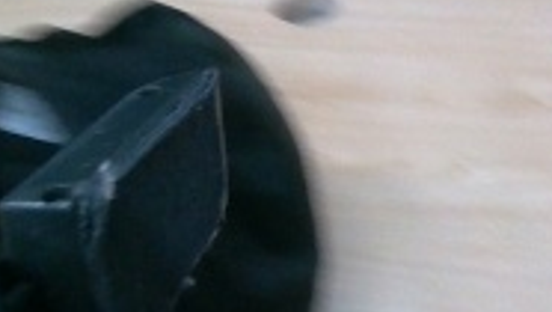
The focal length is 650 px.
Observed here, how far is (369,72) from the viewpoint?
44.3cm

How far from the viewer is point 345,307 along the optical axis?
31.2 cm

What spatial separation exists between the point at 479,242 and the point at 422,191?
0.151ft

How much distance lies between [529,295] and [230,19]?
32.8 centimetres

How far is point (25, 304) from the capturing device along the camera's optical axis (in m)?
0.070

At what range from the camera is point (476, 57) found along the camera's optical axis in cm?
43.6

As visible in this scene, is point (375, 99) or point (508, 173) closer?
point (508, 173)

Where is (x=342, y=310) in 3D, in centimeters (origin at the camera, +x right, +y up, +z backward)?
(3.2, -7.2, -31.2)

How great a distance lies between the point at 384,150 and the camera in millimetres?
385

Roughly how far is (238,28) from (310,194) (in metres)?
0.305

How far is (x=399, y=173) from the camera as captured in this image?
1.206 ft

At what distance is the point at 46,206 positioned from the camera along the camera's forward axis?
0.068 m

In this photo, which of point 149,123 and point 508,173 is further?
point 508,173

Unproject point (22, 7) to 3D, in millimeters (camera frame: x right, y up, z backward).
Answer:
(-210, 128, -589)

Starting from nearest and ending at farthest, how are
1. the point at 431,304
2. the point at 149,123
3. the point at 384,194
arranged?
1. the point at 149,123
2. the point at 431,304
3. the point at 384,194

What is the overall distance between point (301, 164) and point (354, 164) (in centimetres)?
15.0

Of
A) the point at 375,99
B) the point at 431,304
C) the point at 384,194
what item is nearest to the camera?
the point at 431,304

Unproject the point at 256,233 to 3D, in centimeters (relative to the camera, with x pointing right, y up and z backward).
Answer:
(-0.5, -2.5, -22.7)

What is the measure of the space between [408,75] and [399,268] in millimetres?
160

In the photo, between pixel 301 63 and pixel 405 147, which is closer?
pixel 405 147

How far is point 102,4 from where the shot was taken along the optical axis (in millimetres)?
572

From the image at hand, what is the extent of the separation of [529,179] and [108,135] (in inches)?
12.19

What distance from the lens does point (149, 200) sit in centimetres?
8.0
